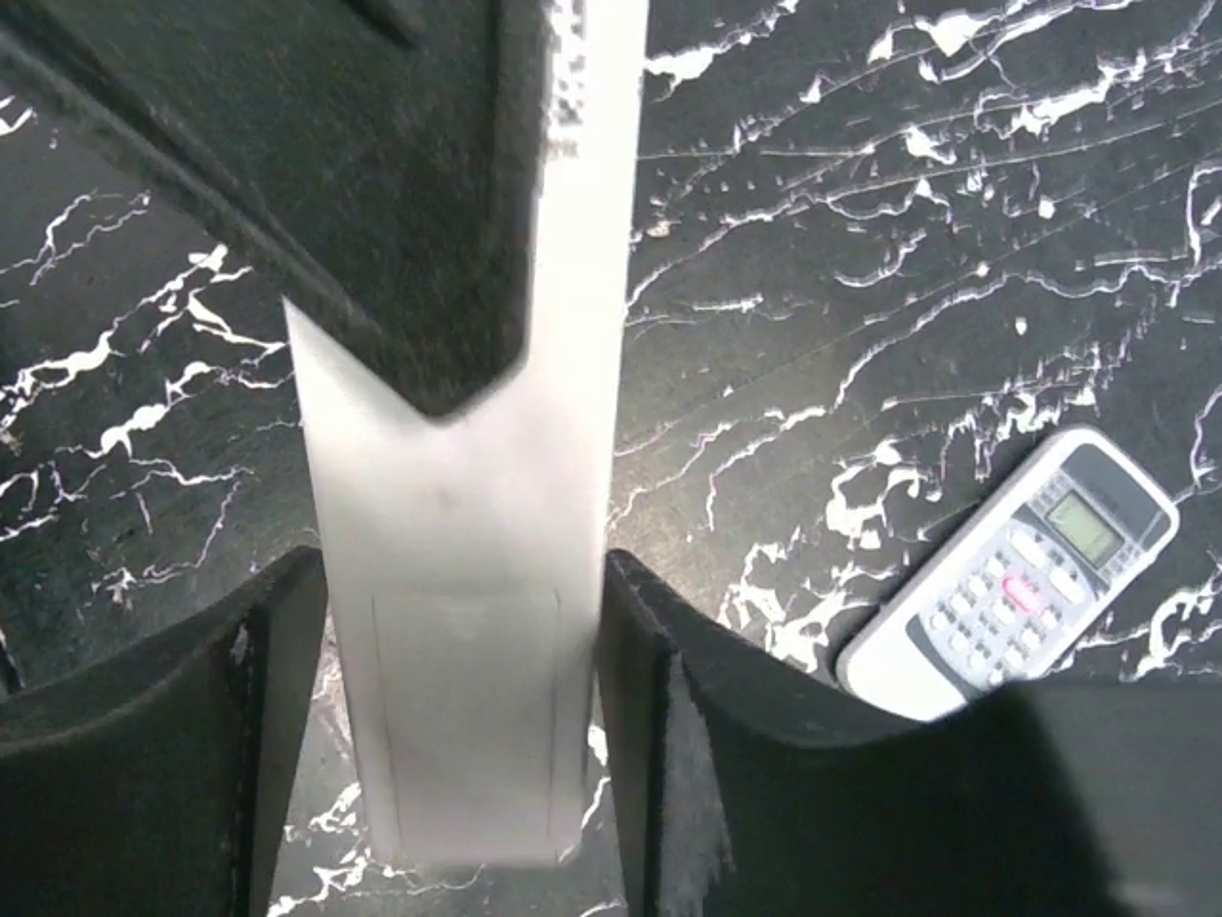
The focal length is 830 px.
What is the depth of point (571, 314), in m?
0.08
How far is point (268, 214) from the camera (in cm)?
7.1
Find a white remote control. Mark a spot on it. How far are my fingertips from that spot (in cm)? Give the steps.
Where the fingertips would meet: at (454, 565), depth ≈ 14.9 cm
White remote control: at (1066, 533), depth ≈ 30.2 cm
Ahead = object depth - fingertip depth = 30.2 - 14.9 = 15.3 cm
Right of the fingertips ≈ 21.7 cm
Down from the fingertips ≈ 0.7 cm
Distance = sqrt(ahead^2 + right^2 + down^2) = sqrt(15.3^2 + 21.7^2 + 0.7^2) = 26.6 cm
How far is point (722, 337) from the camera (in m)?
0.32
